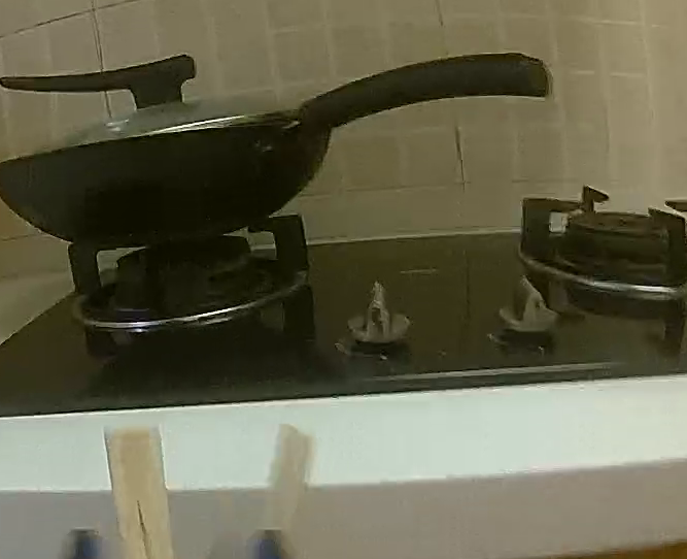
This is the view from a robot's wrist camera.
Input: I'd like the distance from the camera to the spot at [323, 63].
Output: 79.4 cm
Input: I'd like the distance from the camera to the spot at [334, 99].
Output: 41.4 cm
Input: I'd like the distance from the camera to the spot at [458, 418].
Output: 31.6 cm
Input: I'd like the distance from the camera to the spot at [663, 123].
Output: 81.3 cm
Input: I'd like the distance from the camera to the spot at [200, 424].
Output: 32.4 cm
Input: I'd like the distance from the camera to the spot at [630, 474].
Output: 26.6 cm
